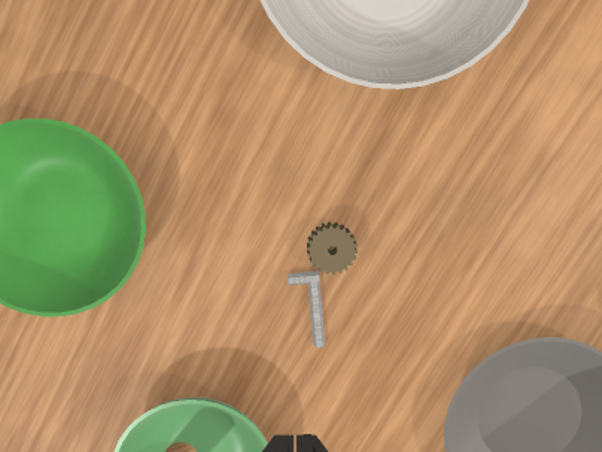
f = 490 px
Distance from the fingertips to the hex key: 214 millimetres.
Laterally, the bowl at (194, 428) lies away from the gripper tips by 77 millimetres to the left.
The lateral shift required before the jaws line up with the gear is 28 millimetres to the right.
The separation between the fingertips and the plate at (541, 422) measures 318 millimetres.
